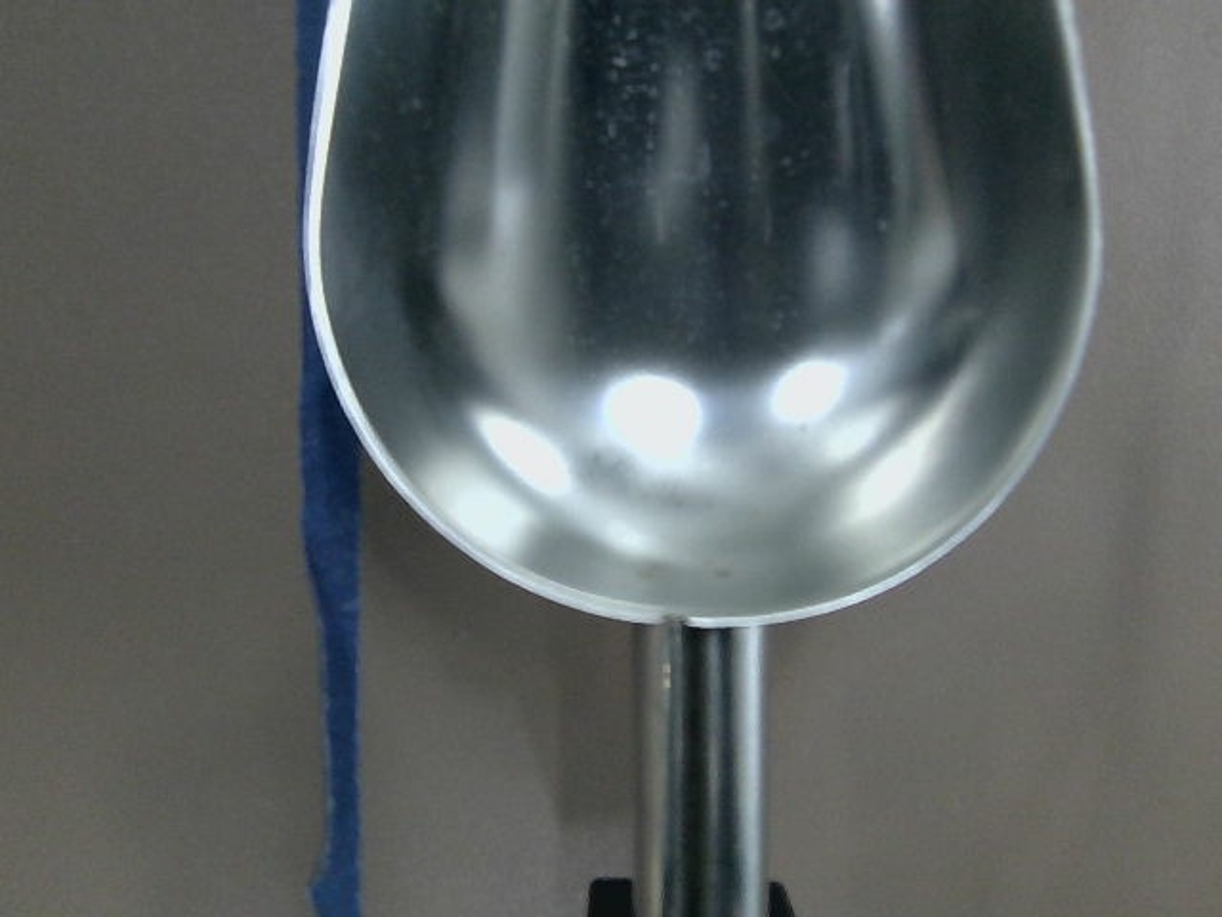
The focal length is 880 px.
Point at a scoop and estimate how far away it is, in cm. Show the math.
Position in the image: (701, 297)
Edges: (375, 458), (1032, 458)
Size in the image = 1032 - 375 = 657 px
Physical size ≈ 9.5 cm
Distance from the camera = focal length * physical size / size in the image = 880 * 9.5 / 657 = 12.7 cm
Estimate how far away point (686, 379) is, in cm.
13.6
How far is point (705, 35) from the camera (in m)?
0.132
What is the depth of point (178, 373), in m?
0.147
